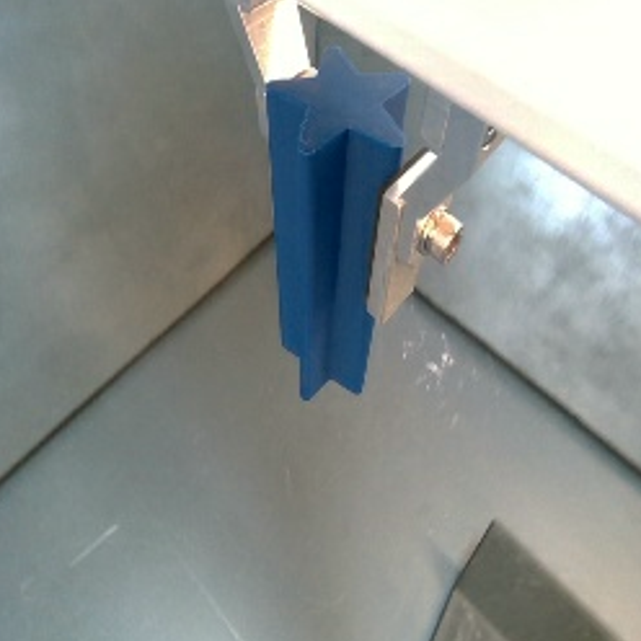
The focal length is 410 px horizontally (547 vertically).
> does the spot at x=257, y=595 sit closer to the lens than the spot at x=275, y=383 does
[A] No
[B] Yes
[B]
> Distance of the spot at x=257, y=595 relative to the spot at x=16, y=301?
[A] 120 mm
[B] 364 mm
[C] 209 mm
[C]
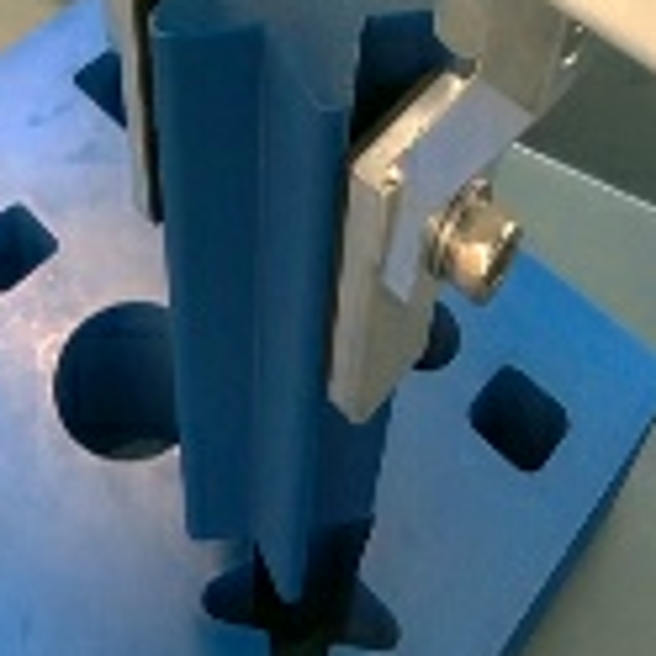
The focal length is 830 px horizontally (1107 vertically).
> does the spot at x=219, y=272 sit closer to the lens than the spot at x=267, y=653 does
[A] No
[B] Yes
[B]
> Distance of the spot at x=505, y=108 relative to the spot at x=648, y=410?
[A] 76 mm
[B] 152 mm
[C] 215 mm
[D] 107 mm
[B]
